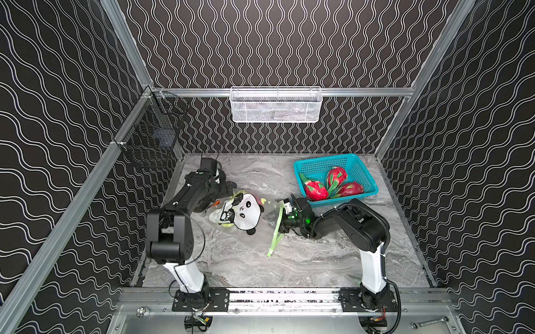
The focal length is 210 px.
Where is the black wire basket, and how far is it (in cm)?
(154, 132), 92.7 cm
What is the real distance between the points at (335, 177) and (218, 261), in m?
0.657
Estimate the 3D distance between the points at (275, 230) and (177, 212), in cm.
41.9
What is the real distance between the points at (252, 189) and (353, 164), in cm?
54.8
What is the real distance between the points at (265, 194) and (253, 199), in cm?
15.6
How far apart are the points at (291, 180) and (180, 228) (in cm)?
71.4
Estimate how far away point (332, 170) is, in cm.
105.0
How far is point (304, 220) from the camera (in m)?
0.792
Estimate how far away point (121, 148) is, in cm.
72.2
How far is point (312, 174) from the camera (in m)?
1.118
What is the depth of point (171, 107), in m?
1.036
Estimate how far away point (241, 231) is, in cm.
89.9
